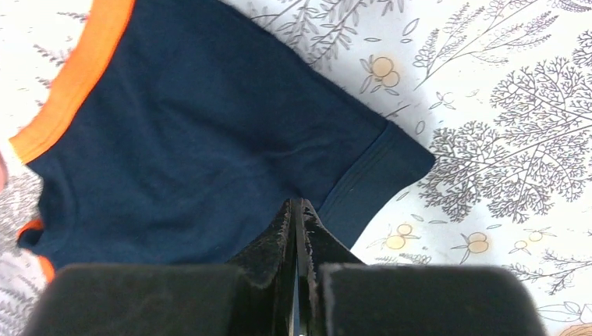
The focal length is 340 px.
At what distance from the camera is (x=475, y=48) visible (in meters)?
0.155

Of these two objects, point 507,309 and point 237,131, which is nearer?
point 507,309

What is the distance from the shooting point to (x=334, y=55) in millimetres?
170

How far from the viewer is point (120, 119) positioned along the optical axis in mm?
206

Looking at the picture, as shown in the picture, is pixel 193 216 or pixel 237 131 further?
pixel 193 216

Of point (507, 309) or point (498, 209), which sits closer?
point (507, 309)

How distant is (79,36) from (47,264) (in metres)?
0.192

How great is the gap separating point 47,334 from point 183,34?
6.89 inches

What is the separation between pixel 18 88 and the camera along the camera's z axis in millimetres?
218

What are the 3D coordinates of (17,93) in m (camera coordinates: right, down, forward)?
(-0.183, -0.049, 0.220)

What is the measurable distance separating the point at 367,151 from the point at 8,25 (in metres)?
0.224

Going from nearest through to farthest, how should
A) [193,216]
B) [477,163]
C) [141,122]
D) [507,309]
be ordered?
[507,309], [477,163], [141,122], [193,216]

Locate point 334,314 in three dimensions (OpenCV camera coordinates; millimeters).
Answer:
(4, 14, 31)

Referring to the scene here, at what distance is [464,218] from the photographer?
19.3 cm

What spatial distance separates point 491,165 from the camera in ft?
0.580

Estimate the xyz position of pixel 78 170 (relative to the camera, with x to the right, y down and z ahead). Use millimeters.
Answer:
(-148, 2, 229)

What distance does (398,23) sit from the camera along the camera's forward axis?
0.157 meters

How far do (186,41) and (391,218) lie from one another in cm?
15.3

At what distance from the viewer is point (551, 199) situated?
17.8cm

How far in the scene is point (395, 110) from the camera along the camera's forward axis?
175 mm

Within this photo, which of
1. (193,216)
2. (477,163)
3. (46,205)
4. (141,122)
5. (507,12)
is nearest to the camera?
(507,12)

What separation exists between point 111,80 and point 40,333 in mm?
199
